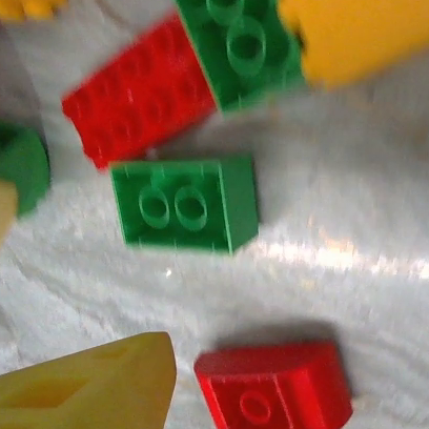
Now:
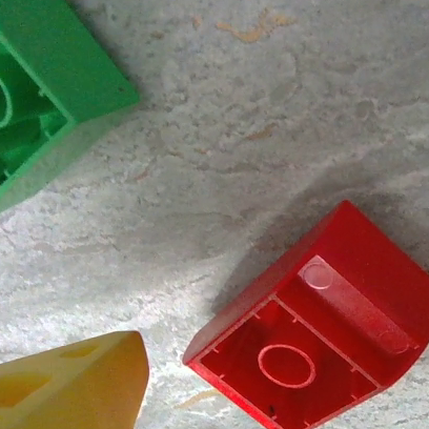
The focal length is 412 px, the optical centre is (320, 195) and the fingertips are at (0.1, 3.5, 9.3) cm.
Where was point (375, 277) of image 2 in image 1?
[325, 391]
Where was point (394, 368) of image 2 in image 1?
out of view
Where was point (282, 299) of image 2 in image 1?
[277, 381]
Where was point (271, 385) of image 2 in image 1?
[238, 411]
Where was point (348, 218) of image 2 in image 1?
[328, 353]
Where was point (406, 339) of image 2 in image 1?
[323, 428]
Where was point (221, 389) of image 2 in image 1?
[207, 397]
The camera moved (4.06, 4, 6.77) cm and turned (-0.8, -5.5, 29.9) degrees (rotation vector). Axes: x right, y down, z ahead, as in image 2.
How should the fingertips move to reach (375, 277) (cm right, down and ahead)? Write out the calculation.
In image 1: (325, 391)
Lens distortion: small
With the camera's turn undone = (325, 391) rotated by (0.8, 5.5, -29.9) degrees = (460, 349)
Shift in x = 460 - 375 = 85 px
Pixels from centre = 460 - 320 = 140 px
Depth = (focal length · move right - pixels from centre · move ahead) / shift = (412 · 4.06 - 140 · 6.77) / 85 = (1672.72 - 947.8) / 85 = 724.92 / 85 = 8.5 cm
Right of the camera = (x - centre x) · depth / focal length = (375 - 320) · 8.5 / 412 = 1.1 cm
Down from the camera = (y - centre y) · depth / focal length = (277 - 195) · 8.5 / 412 = 1.7 cm
From the fingertips = (right, down, depth) - fingertips = (1.1, 1.7, 8.5) - (0.1, 3.5, 9.3) = (1.0, -1.8, -0.8) cm
If I closed now, would that point be between the fingertips? no
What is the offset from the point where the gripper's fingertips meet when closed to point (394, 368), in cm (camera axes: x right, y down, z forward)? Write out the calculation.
In image 1: out of view, so can't triangulate
Depth by eye ≈ 8.6 cm
Right of the camera = (x - centre x) · depth / focal length = (394 - 320) · 8.6 / 412 = 1.5 cm
Down from the camera = (y - centre y) · depth / focal length = (368 - 195) · 8.6 / 412 = 3.6 cm
From the fingertips = (right, down, depth) - fingertips = (1.5, 3.6, 8.6) - (0.1, 3.5, 9.3) = (1.4, 0.1, -0.7) cm
If I closed now, would that point be between the fingertips? yes
